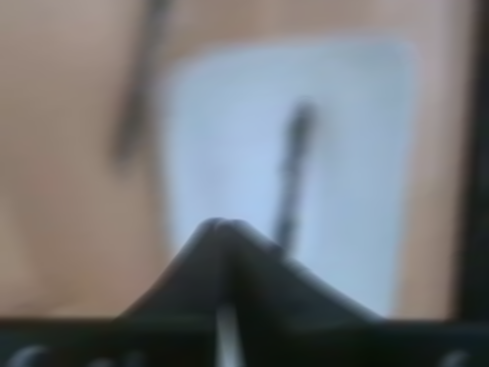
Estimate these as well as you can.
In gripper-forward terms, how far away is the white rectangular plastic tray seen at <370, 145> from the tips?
20.9 centimeters
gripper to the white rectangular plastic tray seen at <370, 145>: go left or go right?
right
